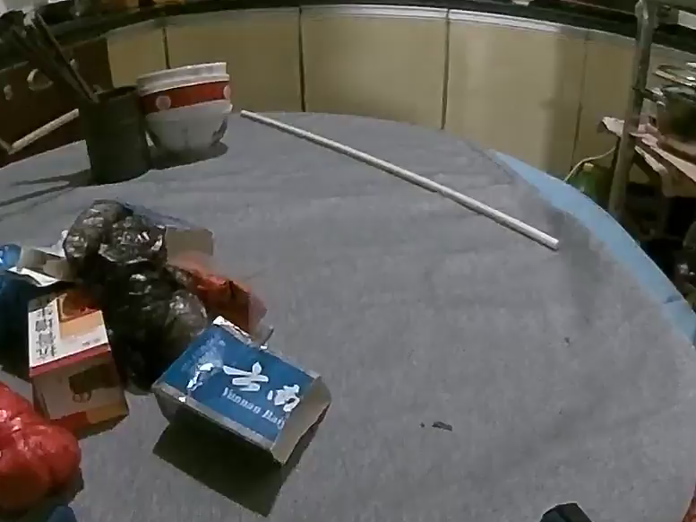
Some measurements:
the white stick at [475, 205] to the blue carton at [256, 396] straight line: 34.7 centimetres.
the white stick at [475, 205] or the blue carton at [256, 396] in front: The blue carton.
the blue carton at [256, 396] longest dimension: 7.5 centimetres.
